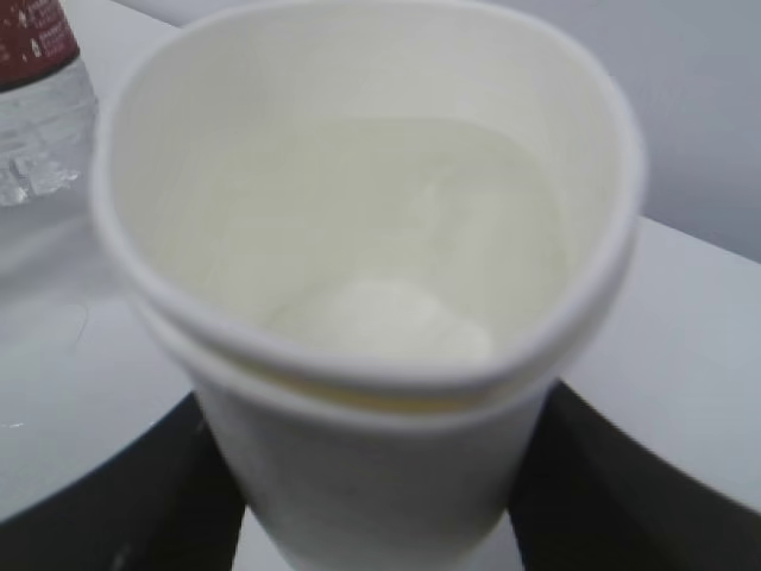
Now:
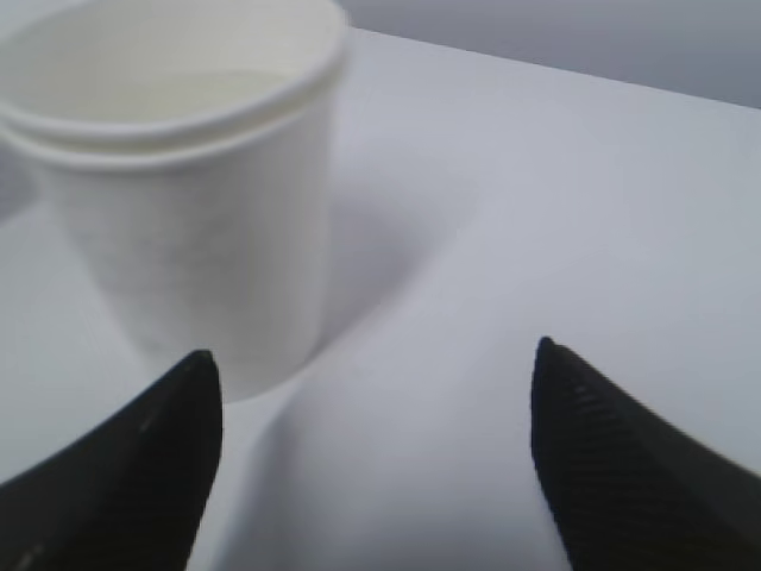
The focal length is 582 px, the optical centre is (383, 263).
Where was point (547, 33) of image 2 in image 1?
[744, 209]
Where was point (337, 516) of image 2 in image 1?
out of view
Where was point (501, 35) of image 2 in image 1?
[687, 197]
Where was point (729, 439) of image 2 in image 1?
out of view
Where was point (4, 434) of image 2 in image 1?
out of view
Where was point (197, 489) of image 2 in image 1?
on the gripper
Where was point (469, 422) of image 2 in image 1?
out of view
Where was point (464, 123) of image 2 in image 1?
[653, 323]
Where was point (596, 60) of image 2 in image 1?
out of view
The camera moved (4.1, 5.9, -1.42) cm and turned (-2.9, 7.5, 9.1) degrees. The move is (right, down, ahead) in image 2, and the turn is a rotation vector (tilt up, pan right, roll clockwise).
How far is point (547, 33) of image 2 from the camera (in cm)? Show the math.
Match in image 1: (744, 209)
Lens distortion: small
Without the rotation = (744, 209) rotated by (2.9, -7.5, -9.1) degrees = (634, 136)
Disparity in y = 136 - 33 = 103 px
Pixels from centre = 136 - 263 = -127 px
Depth = (focal length * move down - pixels from centre * move ahead) / disparity = (582 * 5.9 - (-127) * (-1.42)) / 103 = (3433.8 - 180.34) / 103 = 3253.46 / 103 = 31.6 cm
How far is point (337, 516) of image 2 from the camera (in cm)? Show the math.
Match in image 1: out of view, so can't triangulate
Estimated depth ~ 12.7 cm
